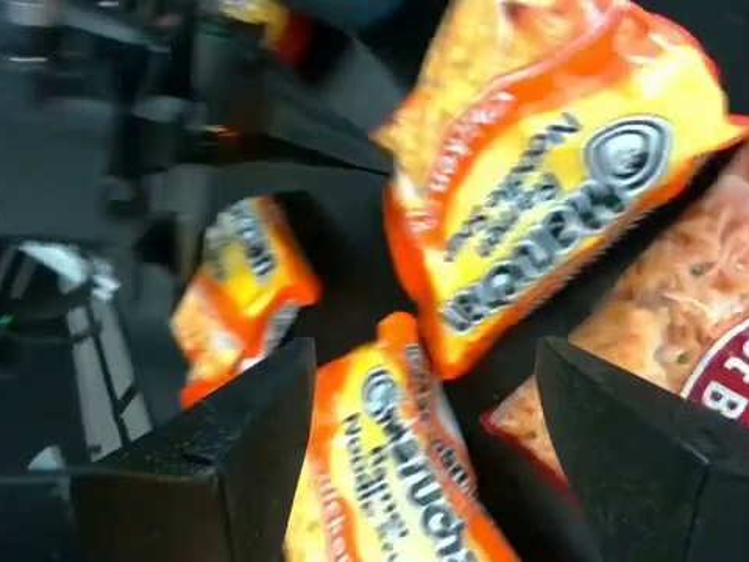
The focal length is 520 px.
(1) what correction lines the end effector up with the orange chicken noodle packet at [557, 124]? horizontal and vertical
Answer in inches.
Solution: right by 1.7, up by 1.8
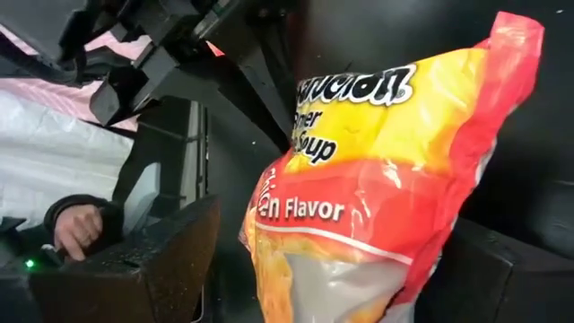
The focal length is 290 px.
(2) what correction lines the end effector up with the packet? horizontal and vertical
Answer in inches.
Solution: right by 0.4, up by 0.7
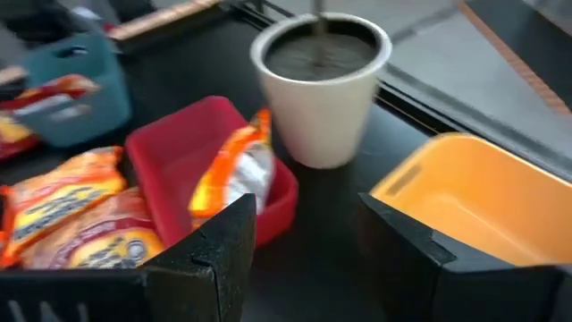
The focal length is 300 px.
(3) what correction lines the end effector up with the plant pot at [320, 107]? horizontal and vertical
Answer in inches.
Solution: right by 0.9, up by 0.3
